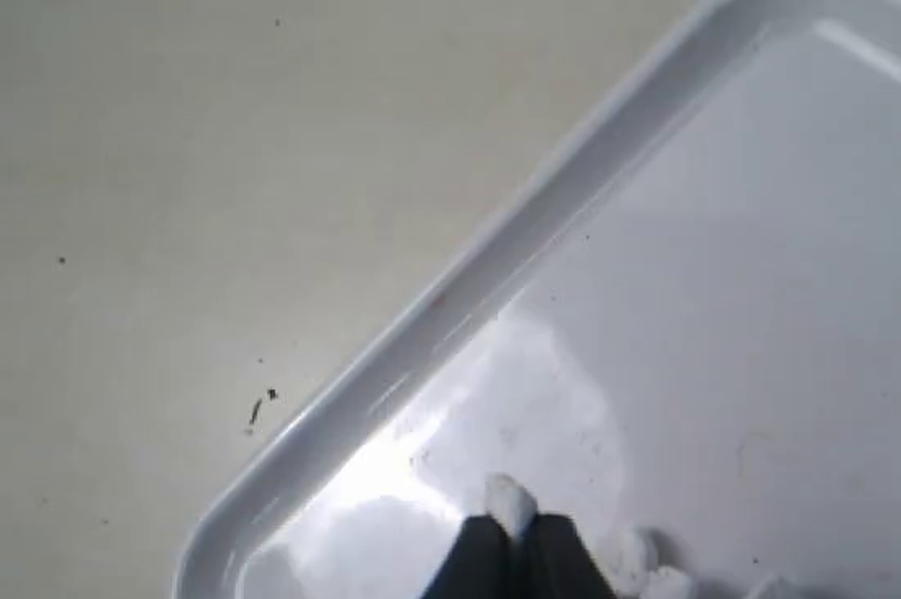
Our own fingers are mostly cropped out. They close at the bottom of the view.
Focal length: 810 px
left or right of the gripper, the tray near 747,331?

Right

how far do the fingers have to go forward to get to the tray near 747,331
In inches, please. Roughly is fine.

3 in

